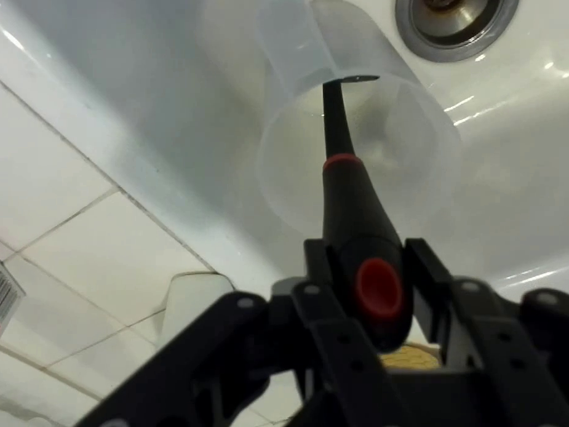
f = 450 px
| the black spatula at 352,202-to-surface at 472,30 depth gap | 0.24 meters |
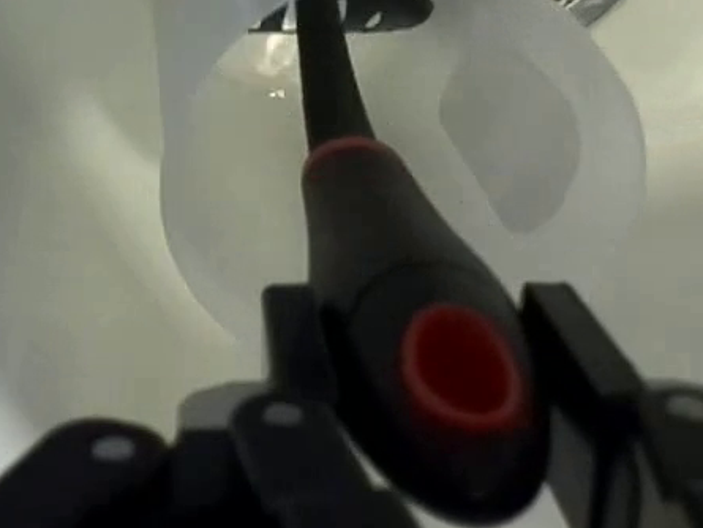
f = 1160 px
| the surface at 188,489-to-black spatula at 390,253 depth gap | 0.05 meters |
